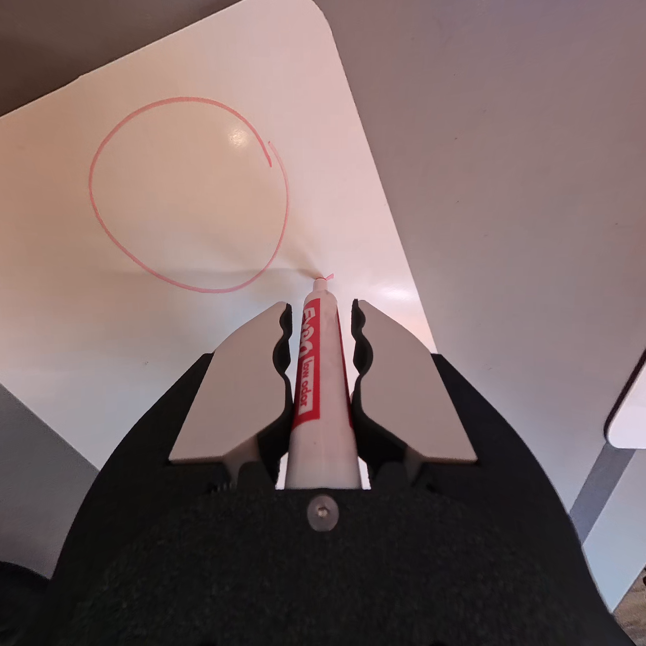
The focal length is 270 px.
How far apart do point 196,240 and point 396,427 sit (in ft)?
0.431

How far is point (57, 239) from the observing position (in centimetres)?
13.0

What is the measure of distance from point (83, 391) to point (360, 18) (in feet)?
0.783

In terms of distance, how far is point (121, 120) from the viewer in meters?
0.121

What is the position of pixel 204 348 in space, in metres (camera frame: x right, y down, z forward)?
(-0.070, 0.015, 0.160)

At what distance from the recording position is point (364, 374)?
0.279ft

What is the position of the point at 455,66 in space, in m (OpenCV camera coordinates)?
(0.068, -0.132, 0.140)

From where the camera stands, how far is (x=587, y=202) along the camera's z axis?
0.587 ft

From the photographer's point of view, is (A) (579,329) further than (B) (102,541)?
Yes

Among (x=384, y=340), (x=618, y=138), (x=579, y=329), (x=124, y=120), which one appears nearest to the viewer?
(x=384, y=340)

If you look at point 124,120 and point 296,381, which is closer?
point 296,381

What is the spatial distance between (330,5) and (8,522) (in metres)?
0.339

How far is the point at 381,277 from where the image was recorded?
0.549 feet

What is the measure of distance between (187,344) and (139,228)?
0.065 metres

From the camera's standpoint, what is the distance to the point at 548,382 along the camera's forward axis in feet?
0.734

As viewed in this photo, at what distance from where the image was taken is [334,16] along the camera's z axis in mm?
124

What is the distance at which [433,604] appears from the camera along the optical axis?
0.130ft
